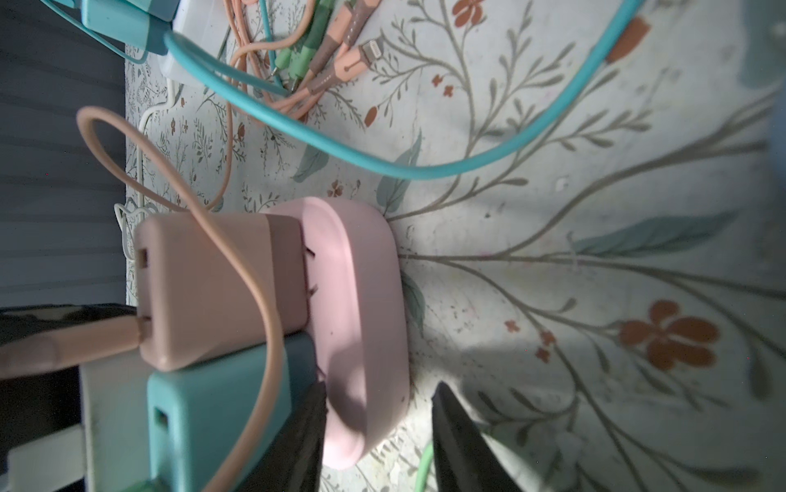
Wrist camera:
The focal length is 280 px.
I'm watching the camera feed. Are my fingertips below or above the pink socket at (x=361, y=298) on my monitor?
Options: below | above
below
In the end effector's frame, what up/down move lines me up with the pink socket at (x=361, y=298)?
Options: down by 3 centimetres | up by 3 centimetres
up by 3 centimetres
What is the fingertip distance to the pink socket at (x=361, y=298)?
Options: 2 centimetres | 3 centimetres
3 centimetres
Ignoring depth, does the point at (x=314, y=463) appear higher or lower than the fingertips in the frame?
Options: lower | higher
lower
